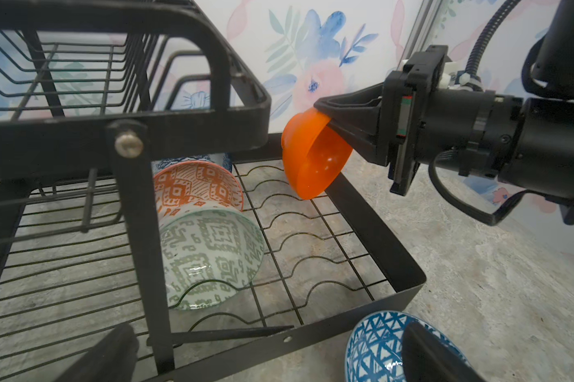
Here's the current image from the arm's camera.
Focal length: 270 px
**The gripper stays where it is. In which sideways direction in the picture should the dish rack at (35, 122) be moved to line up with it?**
right

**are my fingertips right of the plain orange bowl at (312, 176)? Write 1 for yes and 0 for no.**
0

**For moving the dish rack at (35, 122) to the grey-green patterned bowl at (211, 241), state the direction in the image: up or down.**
down

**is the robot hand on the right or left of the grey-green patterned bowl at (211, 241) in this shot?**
right

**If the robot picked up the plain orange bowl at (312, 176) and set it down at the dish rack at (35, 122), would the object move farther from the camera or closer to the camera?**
closer

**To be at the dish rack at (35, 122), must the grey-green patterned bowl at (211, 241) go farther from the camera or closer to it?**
closer

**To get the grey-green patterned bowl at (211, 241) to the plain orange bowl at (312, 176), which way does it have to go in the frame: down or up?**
up

